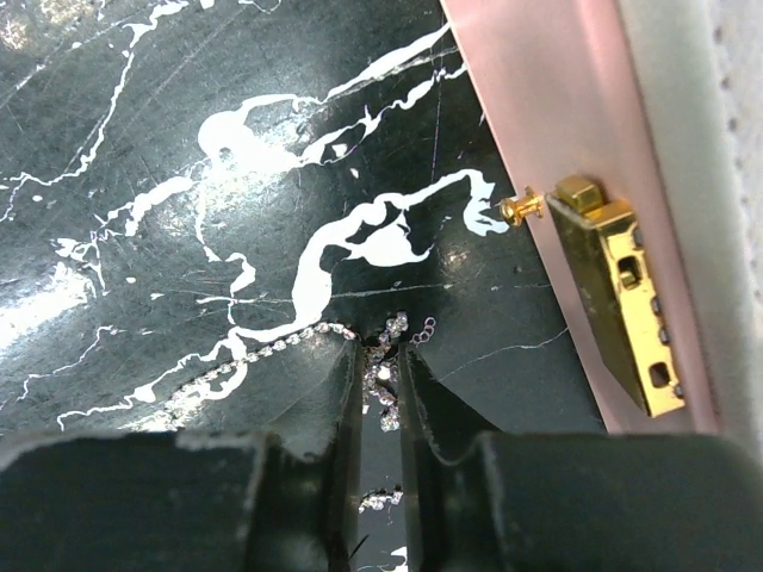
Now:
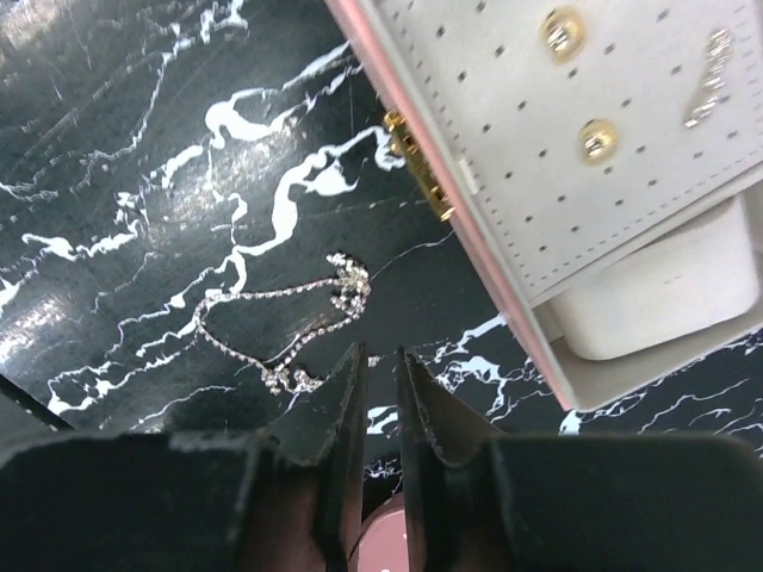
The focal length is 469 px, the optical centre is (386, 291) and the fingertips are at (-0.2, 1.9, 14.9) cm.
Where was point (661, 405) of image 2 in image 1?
out of view
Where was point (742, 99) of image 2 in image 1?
out of view
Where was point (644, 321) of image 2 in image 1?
out of view
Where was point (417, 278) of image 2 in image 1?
[502, 390]
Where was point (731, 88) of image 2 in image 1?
out of view
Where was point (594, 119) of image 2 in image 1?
out of view
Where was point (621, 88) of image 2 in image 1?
out of view
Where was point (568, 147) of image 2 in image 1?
out of view
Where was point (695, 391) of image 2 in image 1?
out of view
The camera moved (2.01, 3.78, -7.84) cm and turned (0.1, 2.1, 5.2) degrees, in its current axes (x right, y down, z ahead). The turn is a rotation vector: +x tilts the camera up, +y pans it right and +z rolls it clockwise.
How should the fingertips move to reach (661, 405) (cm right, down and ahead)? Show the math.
Match in image 1: out of view, so can't triangulate
Depth by eye ≈ 29.8 cm
Right of the camera ≈ 17.7 cm
Down from the camera ≈ 7.4 cm
Offset = (right, down, depth) - fingertips = (17.7, 7.4, 29.8) - (-0.2, 1.9, 14.9) = (17.9, 5.5, 14.9) cm
Is that point where the fingertips would close? no
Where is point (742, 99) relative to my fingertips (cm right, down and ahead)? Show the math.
Match in image 1: out of view, so can't triangulate
Depth by eye ≈ 14.2 cm
Right of the camera = (x - centre x) × depth / focal length = (742 - 386) × 14.2 / 469 = 10.8 cm
Down from the camera = (y - centre y) × depth / focal length = (99 - 291) × 14.2 / 469 = -5.8 cm
Offset = (right, down, depth) - fingertips = (10.8, -5.8, 14.2) - (-0.2, 1.9, 14.9) = (11.0, -7.7, -0.7) cm
Is that point where the fingertips would close? no
